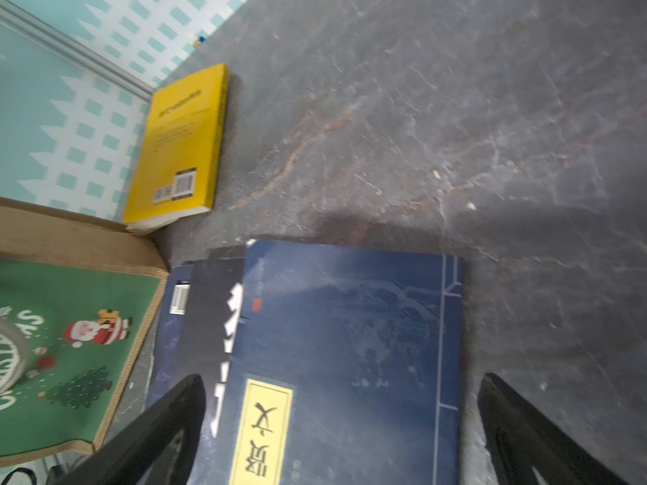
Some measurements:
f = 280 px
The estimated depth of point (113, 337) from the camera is 38.2 centimeters.
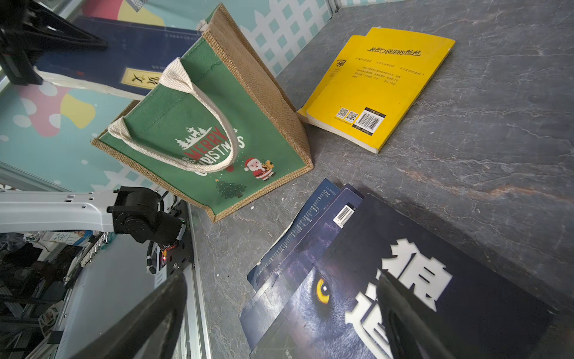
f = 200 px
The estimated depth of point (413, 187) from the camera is 25.5 centimeters.
